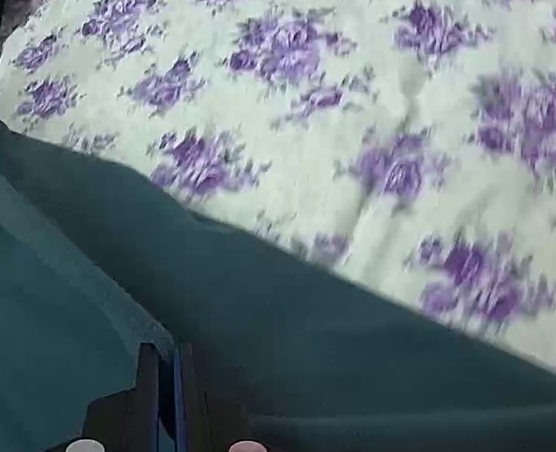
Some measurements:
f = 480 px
Q: distance between the surface at (354, 321) and the surface at (378, 332)? (in inches) Return JSON. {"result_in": 0.4}
the surface at (160, 247) further from lens than the surface at (347, 400)
Return JSON. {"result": true}
How far from the camera would you say the surface at (387, 122) is? (in inches) Return JSON. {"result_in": 9.7}
How far from the surface at (387, 122) is the surface at (2, 389)? (in inches) Return JSON. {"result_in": 9.8}
How far back from the lens is the surface at (2, 389)? (in inches) Return JSON. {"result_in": 8.4}
From where this photo was taken, how far away is the surface at (509, 322)? (in inches) Return JSON. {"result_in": 7.4}
How far apart are the surface at (347, 400) and the surface at (160, 247) in real space, point to point? (in inches) Return JSON. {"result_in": 4.1}
Given 3 in, is the surface at (378, 332) nearer the camera than that? Return JSON. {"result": false}
